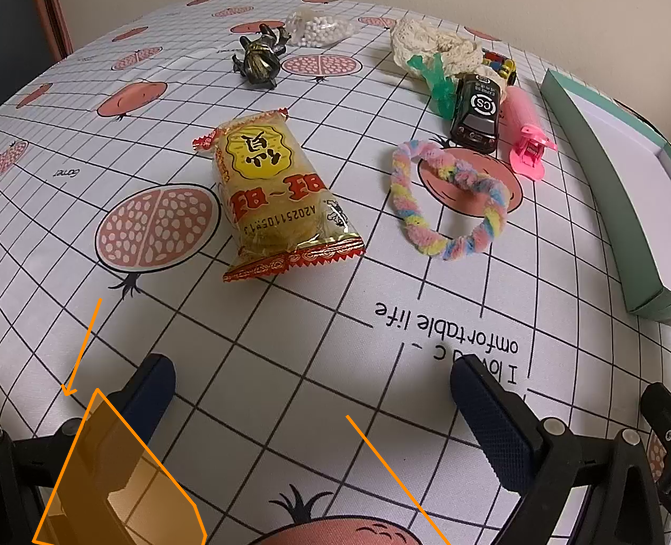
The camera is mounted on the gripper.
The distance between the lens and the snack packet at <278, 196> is 0.123 m.
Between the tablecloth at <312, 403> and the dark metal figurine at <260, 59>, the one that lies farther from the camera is the dark metal figurine.
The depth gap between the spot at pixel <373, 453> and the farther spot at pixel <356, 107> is 0.112 m.
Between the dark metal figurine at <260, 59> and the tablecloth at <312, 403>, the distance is 0.226 m.
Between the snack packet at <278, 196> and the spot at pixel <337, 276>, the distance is 0.041 m.
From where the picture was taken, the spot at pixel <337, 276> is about 0.135 m away.
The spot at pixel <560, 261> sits 0.148 m from the camera.
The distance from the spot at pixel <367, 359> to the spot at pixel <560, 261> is 0.122 m.
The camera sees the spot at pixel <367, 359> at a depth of 0.117 m.
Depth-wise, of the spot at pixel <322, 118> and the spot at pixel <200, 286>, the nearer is the spot at pixel <200, 286>.
